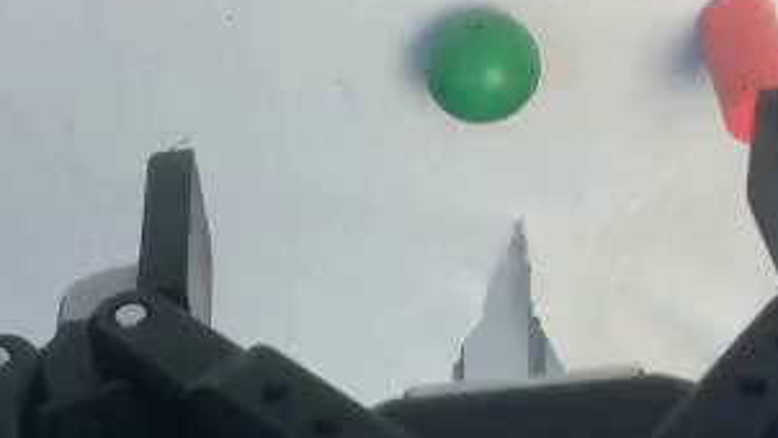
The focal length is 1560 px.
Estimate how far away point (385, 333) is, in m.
0.75
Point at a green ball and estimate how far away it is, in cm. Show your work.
Position in the image: (483, 55)
Edge pixels: (428, 66), (539, 66)
Apparent span = 539 - 428 = 111 px
True span ≈ 4.2 cm
Depth = focal length * true span / apparent span = 1560 * 4.2 / 111 = 59.0 cm
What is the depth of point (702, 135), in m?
0.66
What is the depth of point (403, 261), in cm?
71.4
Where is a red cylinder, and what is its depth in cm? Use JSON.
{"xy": [748, 55], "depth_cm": 58.2}
